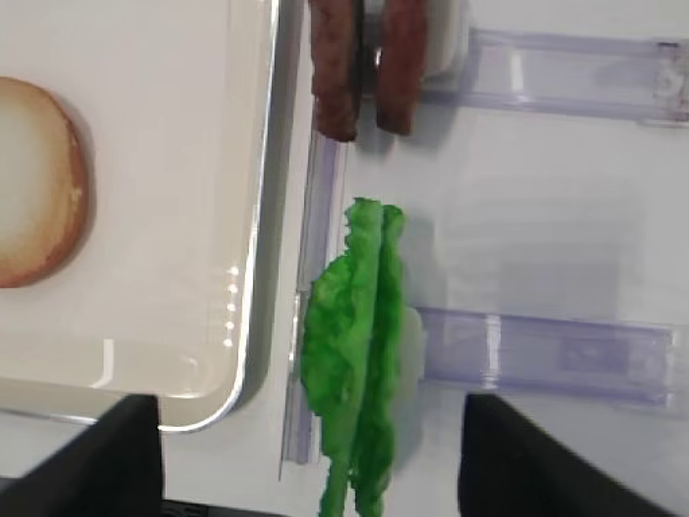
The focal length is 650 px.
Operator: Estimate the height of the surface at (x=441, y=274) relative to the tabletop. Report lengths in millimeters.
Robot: 0
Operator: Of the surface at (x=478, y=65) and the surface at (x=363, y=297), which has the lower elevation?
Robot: surface at (x=478, y=65)
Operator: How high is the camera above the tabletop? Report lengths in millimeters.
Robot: 304
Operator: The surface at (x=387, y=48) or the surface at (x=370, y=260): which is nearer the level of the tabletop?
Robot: surface at (x=387, y=48)
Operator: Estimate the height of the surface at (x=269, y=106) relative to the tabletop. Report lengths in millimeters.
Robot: 15
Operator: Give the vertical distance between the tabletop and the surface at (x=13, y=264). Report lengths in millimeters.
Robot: 20
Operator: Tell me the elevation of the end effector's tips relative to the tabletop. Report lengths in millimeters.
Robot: 182
